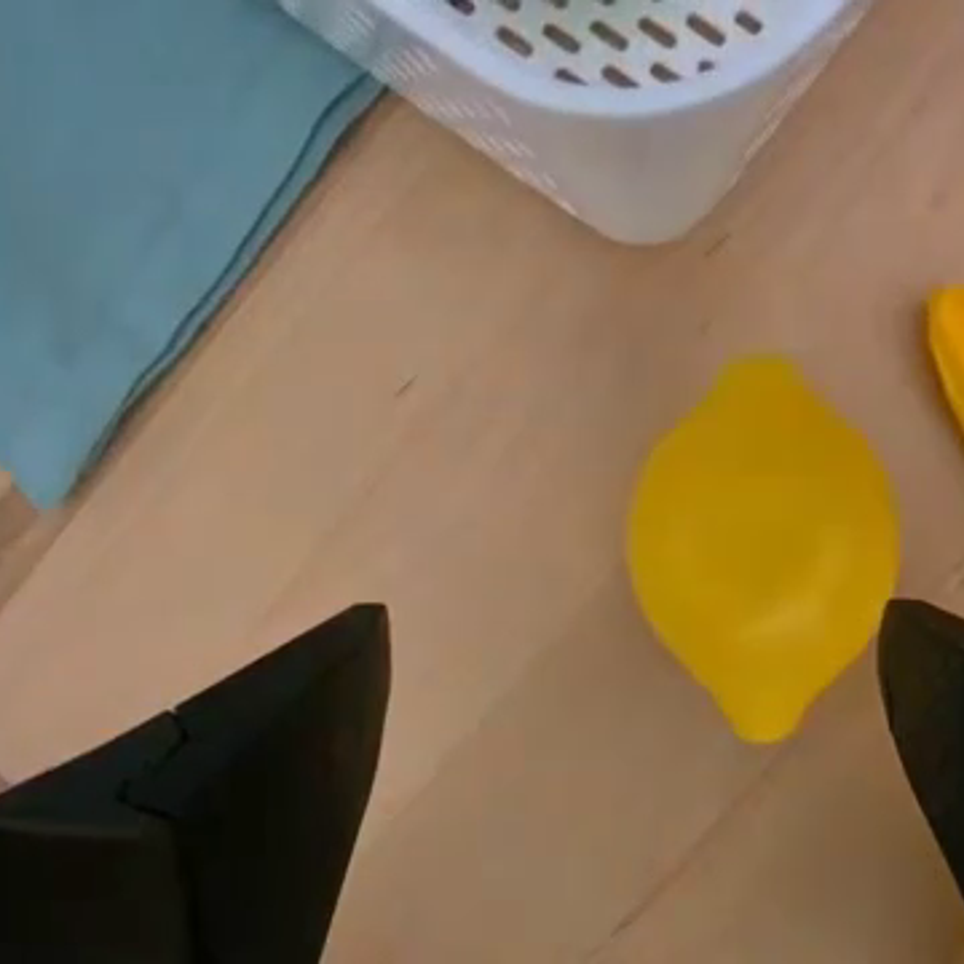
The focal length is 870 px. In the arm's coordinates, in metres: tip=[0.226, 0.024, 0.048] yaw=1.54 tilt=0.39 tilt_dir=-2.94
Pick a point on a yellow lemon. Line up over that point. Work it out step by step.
Yellow lemon: at (759, 526)
Going straight down, the gripper lands at: (616, 600)
Error right in the image ≈ 0.022 m
Error up in the image ≈ 0.014 m
Image right, in the arm's axes = (cos(yaw), sin(yaw)) = (cos(1.54), sin(1.54)) = (0.031, 1.000)
Image up, in the arm's axes = (-sin(yaw), cos(yaw)) = (-1.000, 0.031)
Move = error right · image right + error up · image up = 0.022 · (0.031, 1.000) + 0.014 · (-1.000, 0.031) = (-0.013, 0.022) m
Goal = tip + move = (0.226, 0.024) + (-0.013, 0.022) = (0.213, 0.046) m
Length of the move = √((-0.013)² + 0.022²) = 0.026 m
Lined up already (within 0.02 m)? 0.026 ≥ 0.02, so no
